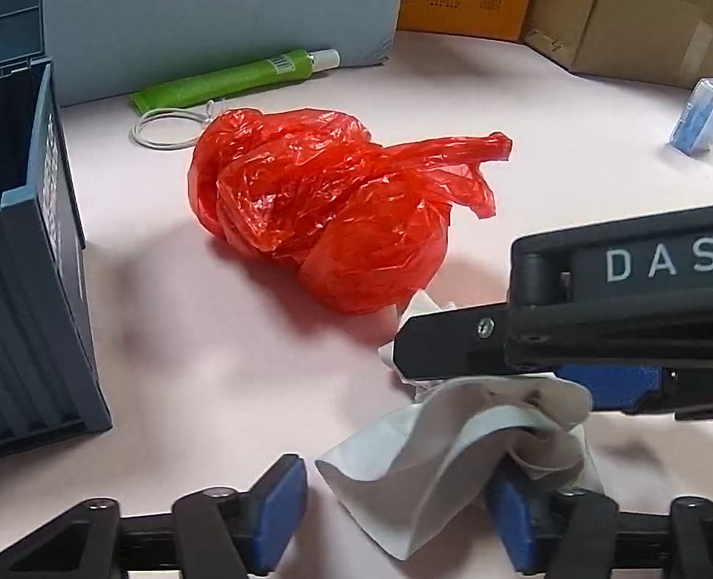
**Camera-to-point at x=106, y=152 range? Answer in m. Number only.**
0.293

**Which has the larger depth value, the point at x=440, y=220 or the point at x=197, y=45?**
point at x=197, y=45

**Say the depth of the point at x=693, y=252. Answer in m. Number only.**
0.076

